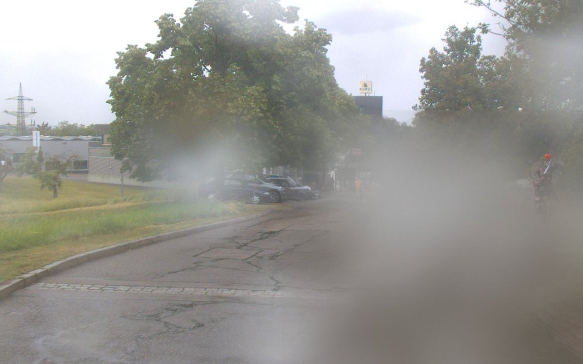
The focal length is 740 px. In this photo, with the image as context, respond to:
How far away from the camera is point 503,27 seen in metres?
9.66

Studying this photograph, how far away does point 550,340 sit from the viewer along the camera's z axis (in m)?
7.66

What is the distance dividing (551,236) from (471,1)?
1364 cm

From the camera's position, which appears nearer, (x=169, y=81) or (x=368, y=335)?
(x=368, y=335)

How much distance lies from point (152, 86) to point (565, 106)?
914 inches

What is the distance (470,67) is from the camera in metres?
32.3

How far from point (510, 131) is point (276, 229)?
49.3 ft

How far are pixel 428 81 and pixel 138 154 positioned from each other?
1252cm

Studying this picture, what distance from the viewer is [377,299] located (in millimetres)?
9951

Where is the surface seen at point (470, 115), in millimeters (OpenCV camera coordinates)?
(7366, -2619, 30711)

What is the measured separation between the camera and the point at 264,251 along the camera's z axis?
49.9 feet

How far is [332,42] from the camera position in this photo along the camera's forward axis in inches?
1229

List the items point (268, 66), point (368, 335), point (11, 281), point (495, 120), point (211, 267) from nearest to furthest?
point (368, 335)
point (11, 281)
point (211, 267)
point (495, 120)
point (268, 66)

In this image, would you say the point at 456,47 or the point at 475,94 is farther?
the point at 456,47

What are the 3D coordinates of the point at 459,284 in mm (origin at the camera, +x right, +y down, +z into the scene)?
(2591, 1509, 11500)

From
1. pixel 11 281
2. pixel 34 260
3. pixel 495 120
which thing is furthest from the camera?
pixel 495 120

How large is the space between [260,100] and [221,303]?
21.7 m

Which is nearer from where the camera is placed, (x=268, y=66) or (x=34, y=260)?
(x=34, y=260)

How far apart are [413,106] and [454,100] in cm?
216

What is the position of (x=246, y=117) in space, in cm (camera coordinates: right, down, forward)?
(-178, -240, 2904)

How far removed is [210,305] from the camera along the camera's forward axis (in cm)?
877

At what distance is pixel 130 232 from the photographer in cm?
1756

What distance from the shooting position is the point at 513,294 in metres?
10.5
